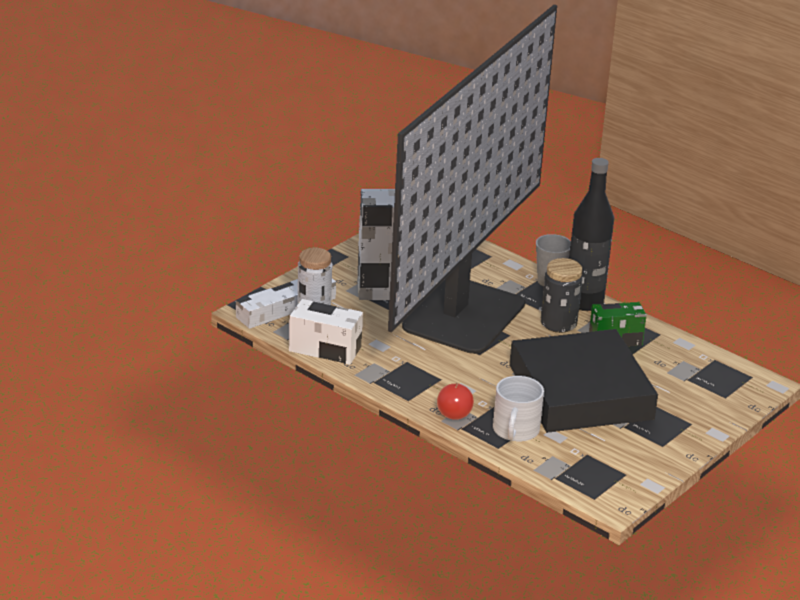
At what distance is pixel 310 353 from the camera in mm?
3478

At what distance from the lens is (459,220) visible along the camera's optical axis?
3.442m

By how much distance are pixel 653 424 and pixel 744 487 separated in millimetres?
1419

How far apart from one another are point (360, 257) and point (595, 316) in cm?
45.2

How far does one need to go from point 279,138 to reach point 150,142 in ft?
1.337

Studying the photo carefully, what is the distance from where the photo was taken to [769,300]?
543.1 cm

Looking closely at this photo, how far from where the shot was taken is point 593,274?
11.845ft

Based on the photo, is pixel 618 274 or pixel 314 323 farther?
pixel 618 274

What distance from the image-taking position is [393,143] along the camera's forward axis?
613.2 centimetres

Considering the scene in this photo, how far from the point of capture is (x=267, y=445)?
4.747 meters

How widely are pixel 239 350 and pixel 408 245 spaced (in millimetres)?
1898

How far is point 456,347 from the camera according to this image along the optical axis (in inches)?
138.51

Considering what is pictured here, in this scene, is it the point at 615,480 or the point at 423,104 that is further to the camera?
the point at 423,104

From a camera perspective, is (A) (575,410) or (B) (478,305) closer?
(A) (575,410)

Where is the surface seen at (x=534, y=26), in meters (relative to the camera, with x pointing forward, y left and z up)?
(3.500, -0.244, 0.497)

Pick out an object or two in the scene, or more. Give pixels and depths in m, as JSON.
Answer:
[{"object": "box", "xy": [620, 320], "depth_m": 3.521}]

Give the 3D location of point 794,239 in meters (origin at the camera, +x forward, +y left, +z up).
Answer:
(5.449, -1.116, 0.171)

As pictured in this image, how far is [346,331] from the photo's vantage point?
3428 mm
